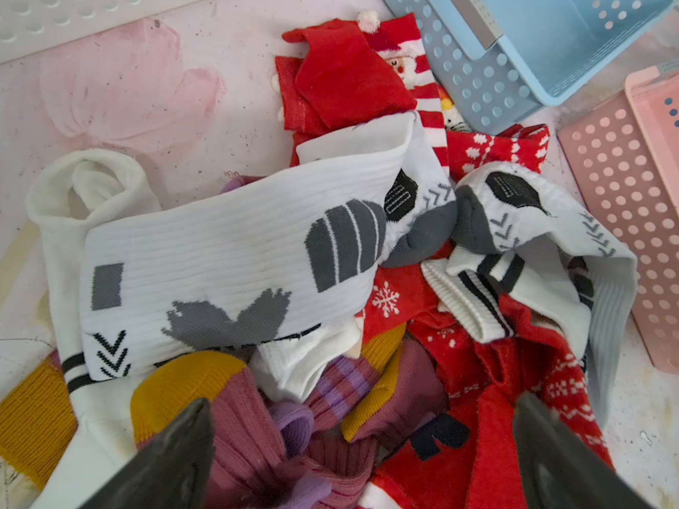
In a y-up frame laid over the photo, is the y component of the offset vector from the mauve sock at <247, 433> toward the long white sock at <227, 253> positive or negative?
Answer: Positive.
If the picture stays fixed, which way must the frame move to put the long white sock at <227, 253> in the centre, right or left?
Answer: Left.
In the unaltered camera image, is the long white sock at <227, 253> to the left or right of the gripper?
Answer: Left.
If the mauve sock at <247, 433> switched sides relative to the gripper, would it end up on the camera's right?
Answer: Yes.
